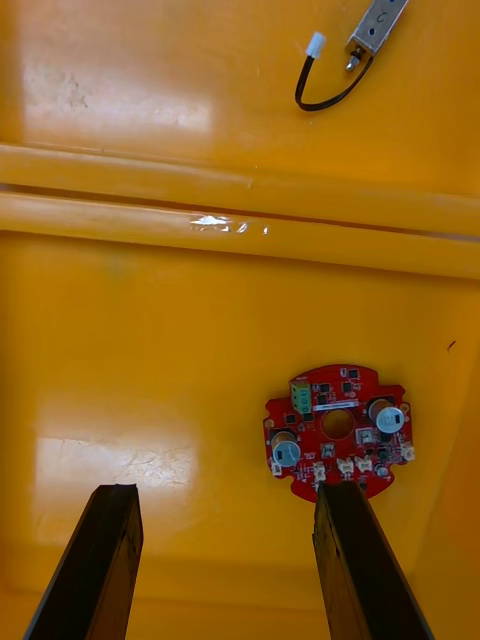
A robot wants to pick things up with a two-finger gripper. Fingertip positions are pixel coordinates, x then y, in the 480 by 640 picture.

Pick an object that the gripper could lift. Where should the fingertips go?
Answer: [[268, 97], [337, 75]]

